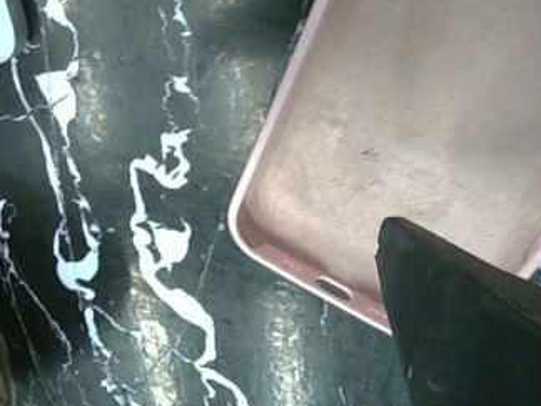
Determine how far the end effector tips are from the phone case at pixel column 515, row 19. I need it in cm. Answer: 8.7 cm.
